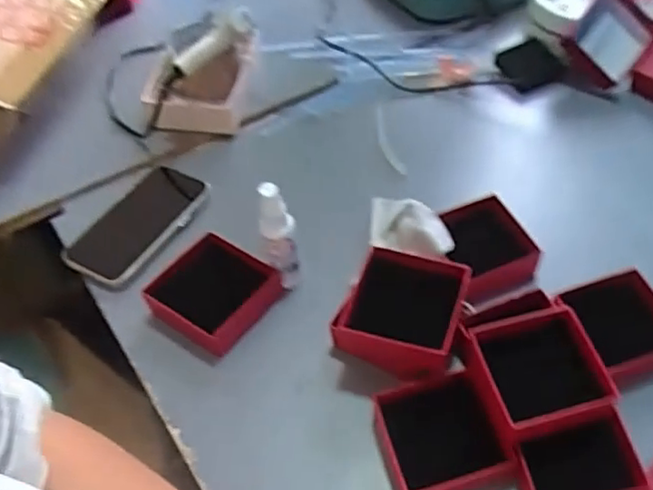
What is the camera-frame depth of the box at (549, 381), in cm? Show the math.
Edge pixels: (479, 389), (592, 346)
Real size parallel to the image plane ≈ 9.3 cm
Apparent size = √((592 − 479)² + (389 − 346)²) = 121 px
Focal length ≈ 620 px
Distance = focal length × real size / apparent size = 620 × 9.3 / 121 = 47.7 cm
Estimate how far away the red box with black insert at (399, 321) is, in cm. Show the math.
Edge pixels: (413, 254), (384, 371)
Real size parallel to the image plane ≈ 10.1 cm
Apparent size = √((413 − 384)² + (371 − 254)²) = 121 px
Distance = focal length × real size / apparent size = 620 × 10.1 / 121 = 51.8 cm
